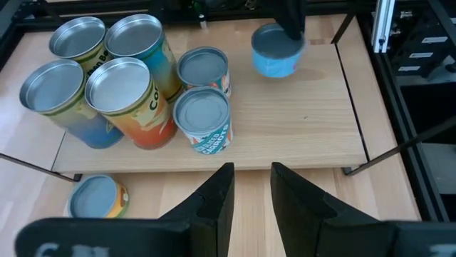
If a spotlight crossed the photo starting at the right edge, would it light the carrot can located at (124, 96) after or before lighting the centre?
after
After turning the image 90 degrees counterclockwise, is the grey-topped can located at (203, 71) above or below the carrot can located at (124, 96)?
above
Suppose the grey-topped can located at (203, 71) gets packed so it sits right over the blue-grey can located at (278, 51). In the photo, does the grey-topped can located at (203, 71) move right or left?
right
